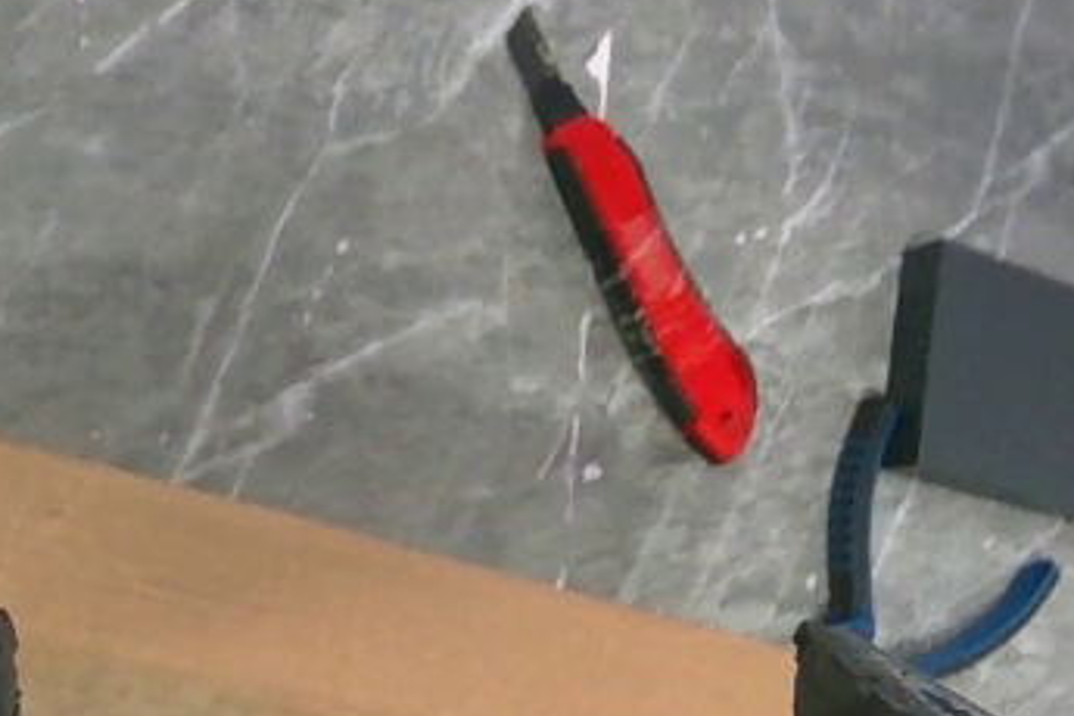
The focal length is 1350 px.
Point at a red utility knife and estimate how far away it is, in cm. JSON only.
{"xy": [692, 362], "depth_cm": 51.3}
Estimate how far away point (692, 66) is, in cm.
55.2
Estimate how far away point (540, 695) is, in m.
0.301
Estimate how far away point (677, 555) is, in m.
0.533
